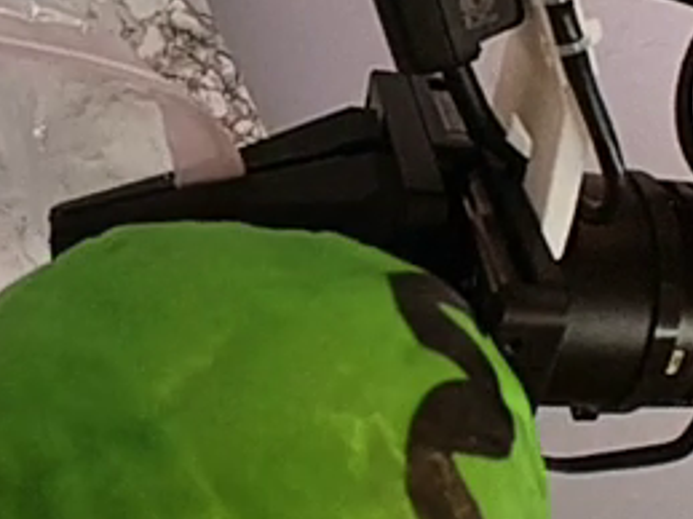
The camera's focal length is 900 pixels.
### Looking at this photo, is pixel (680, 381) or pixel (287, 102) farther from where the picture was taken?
Pixel (287, 102)

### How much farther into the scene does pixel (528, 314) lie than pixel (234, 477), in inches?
Approximately 3.8 inches

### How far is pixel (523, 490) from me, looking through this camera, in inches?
Approximately 3.5 inches

